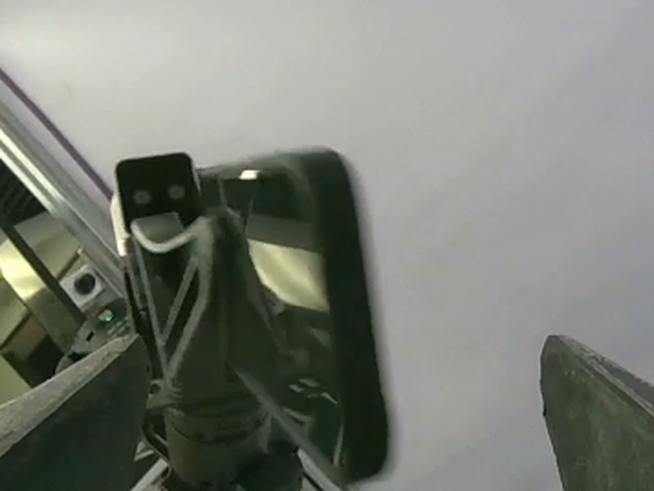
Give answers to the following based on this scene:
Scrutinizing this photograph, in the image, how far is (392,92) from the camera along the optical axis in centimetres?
63.4

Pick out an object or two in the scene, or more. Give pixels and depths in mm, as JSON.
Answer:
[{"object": "phone", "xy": [332, 305], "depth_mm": 145}]

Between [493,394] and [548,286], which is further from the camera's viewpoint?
[493,394]

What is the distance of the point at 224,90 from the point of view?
0.701 metres

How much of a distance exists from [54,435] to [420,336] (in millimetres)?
628

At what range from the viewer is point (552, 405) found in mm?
139

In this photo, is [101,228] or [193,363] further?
[101,228]

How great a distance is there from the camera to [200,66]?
703mm

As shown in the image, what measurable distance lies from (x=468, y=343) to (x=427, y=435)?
0.123m

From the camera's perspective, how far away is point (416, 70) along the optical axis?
618mm

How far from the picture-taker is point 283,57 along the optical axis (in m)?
0.665

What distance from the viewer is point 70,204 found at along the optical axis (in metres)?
0.785

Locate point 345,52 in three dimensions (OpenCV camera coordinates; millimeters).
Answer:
(17, -172, 638)

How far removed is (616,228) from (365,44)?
0.268 metres

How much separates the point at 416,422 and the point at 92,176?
1.449 ft

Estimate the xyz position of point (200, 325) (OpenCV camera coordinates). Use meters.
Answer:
(-0.044, 0.028, 0.252)

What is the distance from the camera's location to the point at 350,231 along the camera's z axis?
5.68 inches

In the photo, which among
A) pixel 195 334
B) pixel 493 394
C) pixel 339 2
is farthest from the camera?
pixel 493 394
